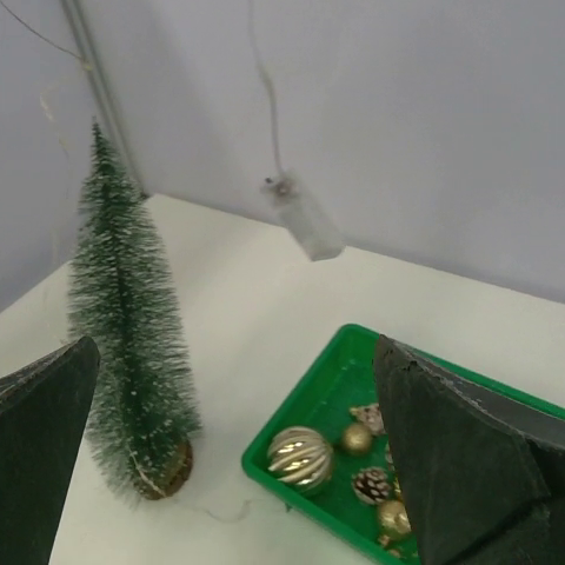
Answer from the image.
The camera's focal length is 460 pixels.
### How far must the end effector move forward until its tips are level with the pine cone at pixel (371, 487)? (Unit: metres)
About 0.069 metres, forward only.

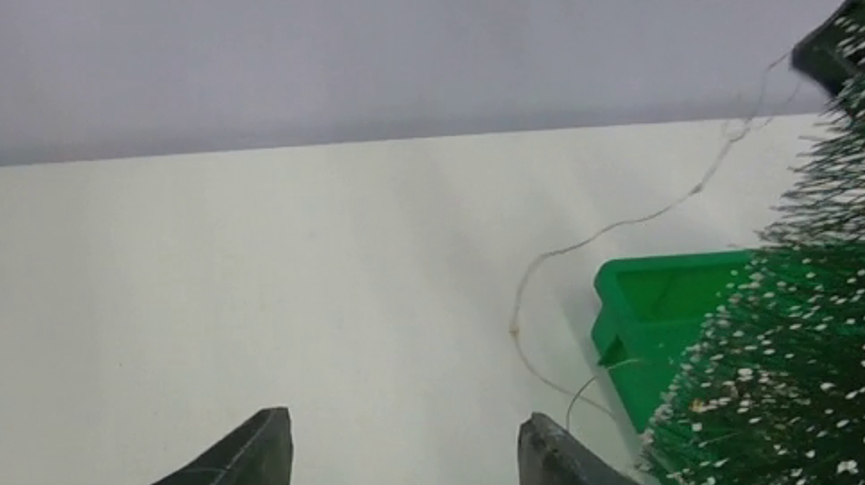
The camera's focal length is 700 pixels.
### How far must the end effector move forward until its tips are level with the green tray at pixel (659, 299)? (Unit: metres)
About 0.263 metres, forward only.

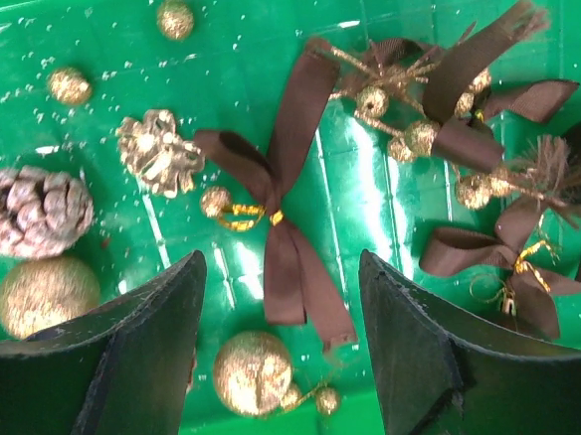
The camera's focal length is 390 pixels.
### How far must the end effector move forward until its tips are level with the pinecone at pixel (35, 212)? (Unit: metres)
About 0.010 metres, forward only.

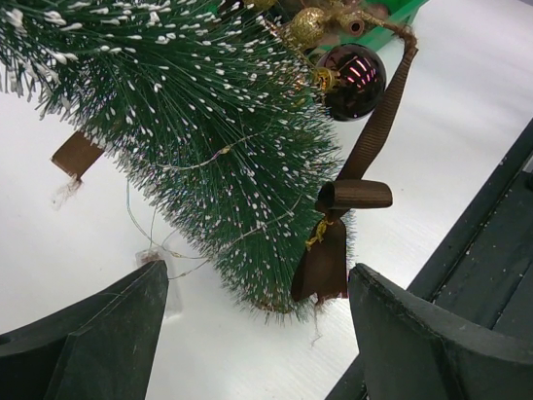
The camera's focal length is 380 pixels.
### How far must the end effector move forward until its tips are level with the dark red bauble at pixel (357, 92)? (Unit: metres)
About 0.084 metres, forward only.

